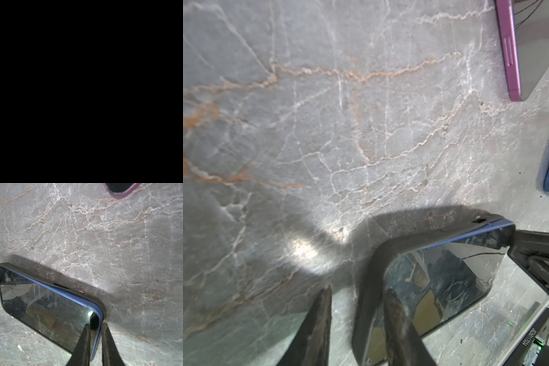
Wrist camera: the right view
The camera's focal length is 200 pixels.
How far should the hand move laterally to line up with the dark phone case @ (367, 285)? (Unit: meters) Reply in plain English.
Should be 0.007m to the right.

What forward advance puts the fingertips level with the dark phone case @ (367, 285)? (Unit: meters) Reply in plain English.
Approx. 0.010m.

